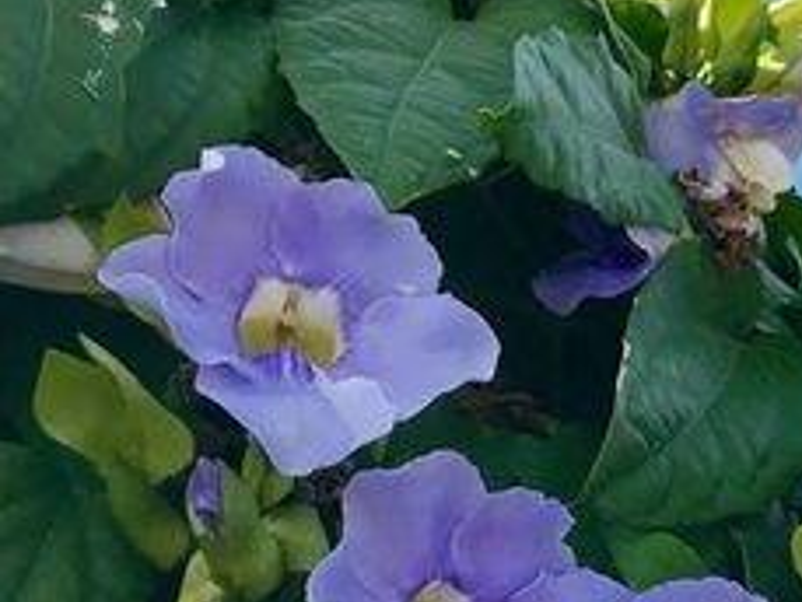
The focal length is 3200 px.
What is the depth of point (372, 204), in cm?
70.4
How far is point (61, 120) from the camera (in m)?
0.682
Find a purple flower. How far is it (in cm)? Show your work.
Pixel: (299, 306)
Edge pixels: (162, 201), (443, 393)
Span in pixels = √((443 − 162)² + (393 − 201)²) = 340 px
Real span ≈ 7.4 cm
Depth = focal length × real span ÷ span in pixels = 3200 × 7.4 ÷ 340 = 69.6 cm
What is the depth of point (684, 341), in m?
0.771
